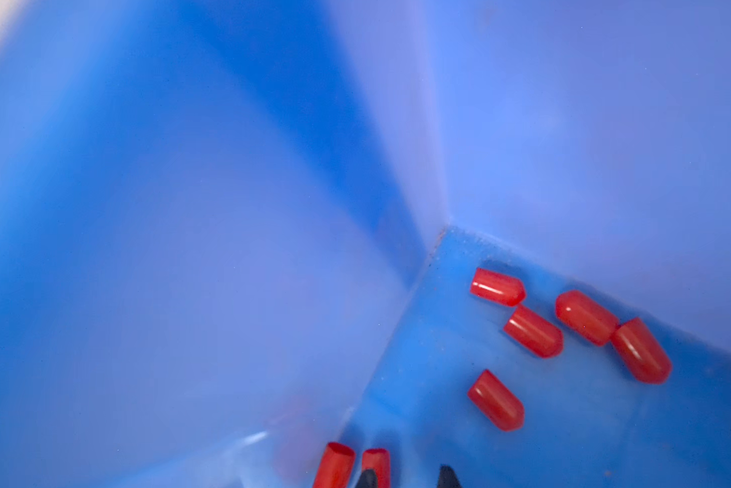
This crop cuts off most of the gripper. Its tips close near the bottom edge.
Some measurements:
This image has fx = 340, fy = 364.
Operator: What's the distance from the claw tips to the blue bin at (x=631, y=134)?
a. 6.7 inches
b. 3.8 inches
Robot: b
